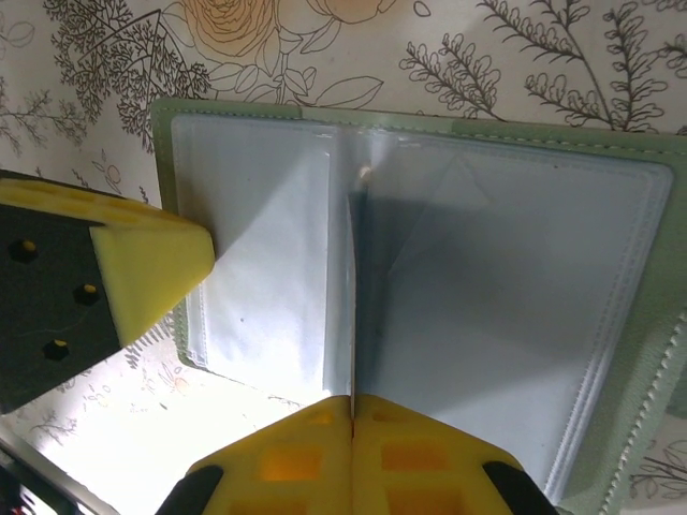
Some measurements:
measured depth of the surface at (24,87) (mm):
179
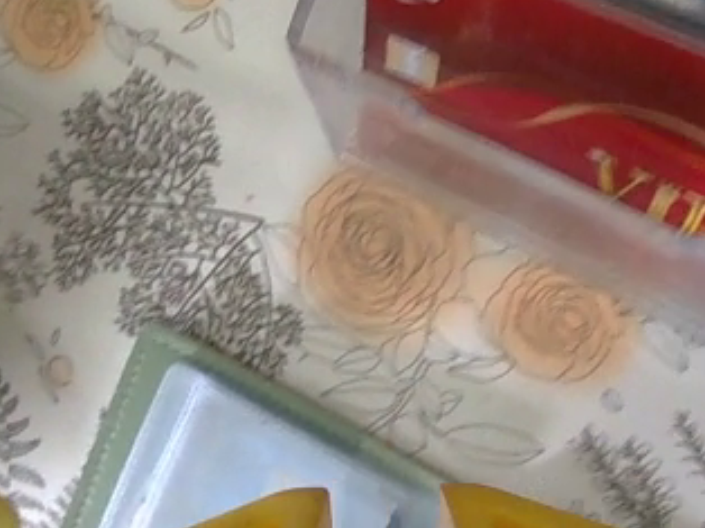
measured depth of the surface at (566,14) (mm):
136
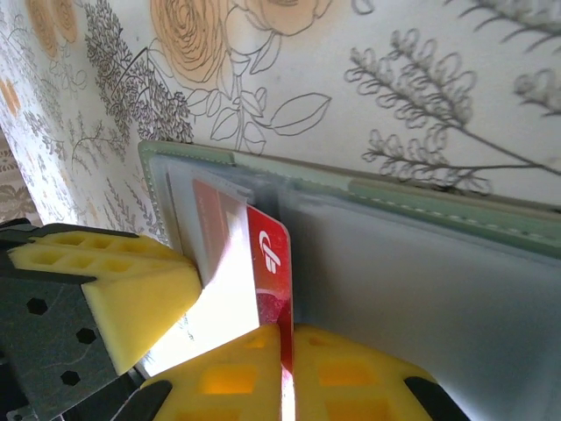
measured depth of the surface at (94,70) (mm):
161
